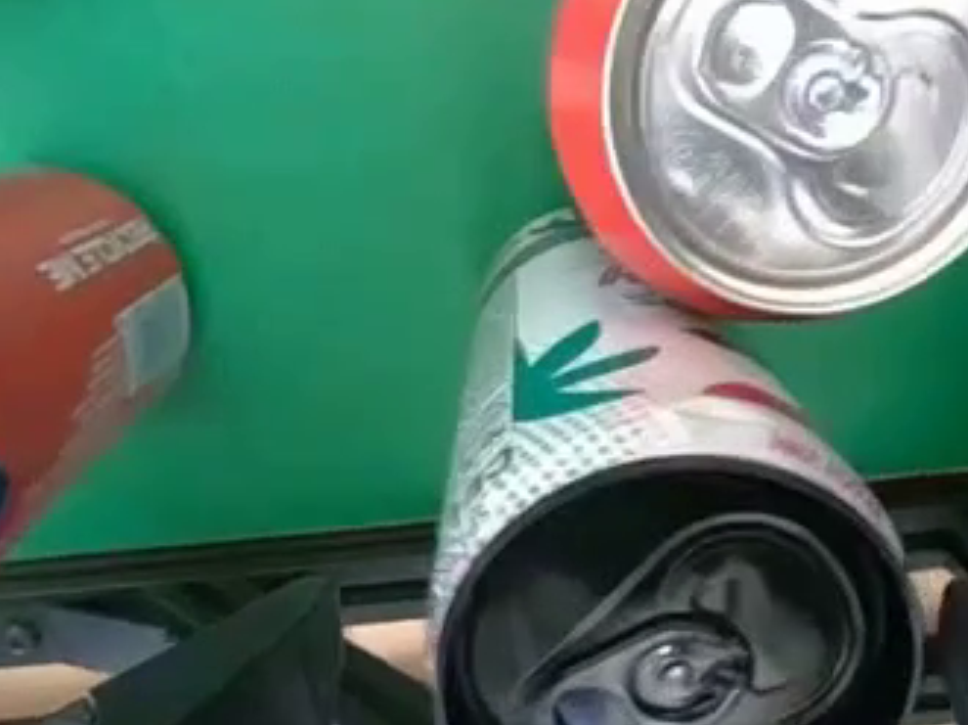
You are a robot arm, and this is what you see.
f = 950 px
The TCP reaches the tall can at [679, 629] after a tool-frame translation of 0.2 inches right, 0.2 inches down and 0.2 inches forward.
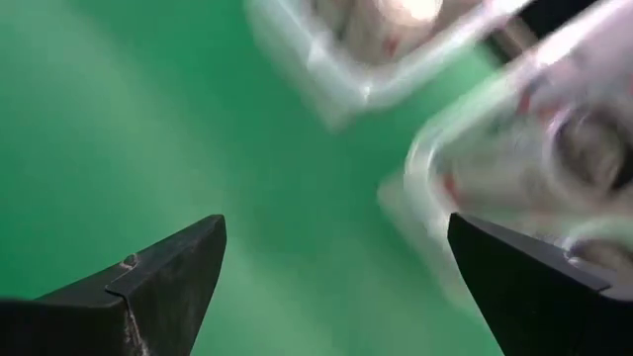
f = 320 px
The TCP reaches the silver soda can at [390, 26] after a tool-frame translation of 1.7 inches right, 3.0 inches up and 6.3 inches forward.
